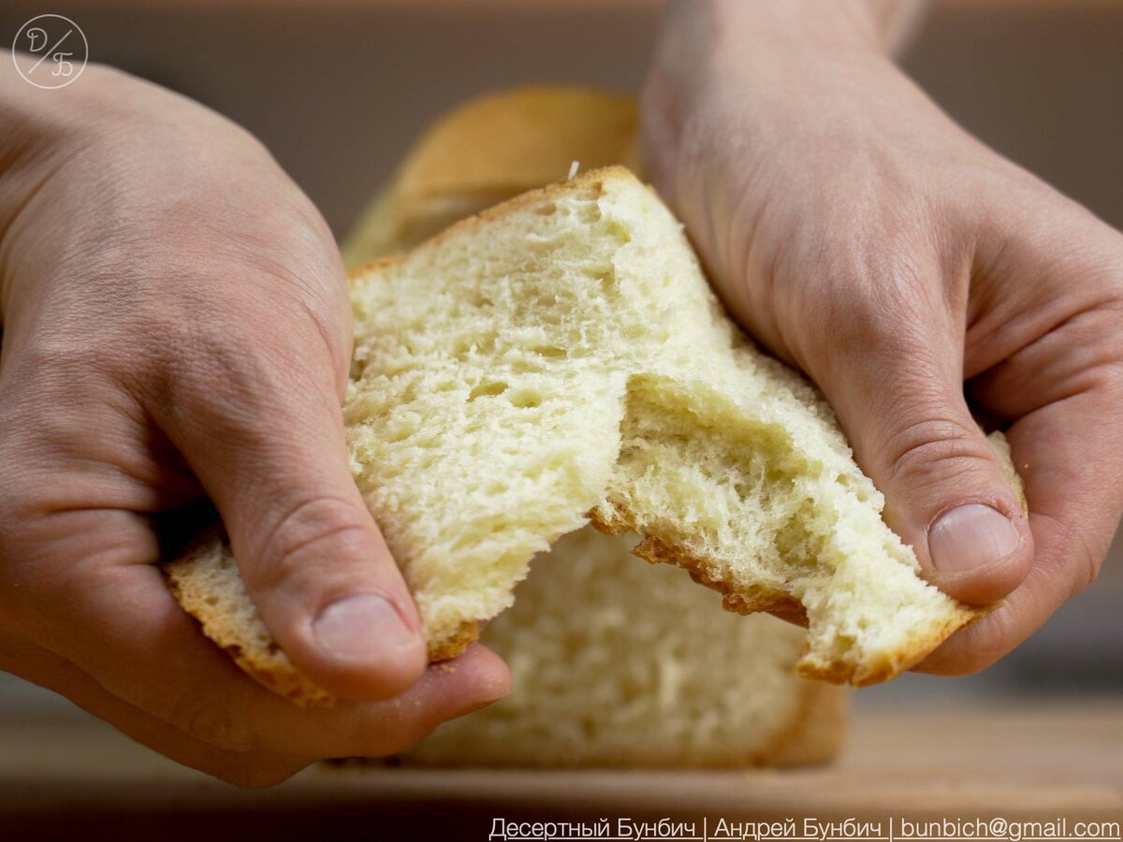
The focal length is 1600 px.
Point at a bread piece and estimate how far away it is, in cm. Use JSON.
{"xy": [611, 431], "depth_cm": 25.7}
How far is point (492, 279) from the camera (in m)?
0.294
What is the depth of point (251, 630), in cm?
23.9
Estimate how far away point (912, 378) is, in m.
0.262
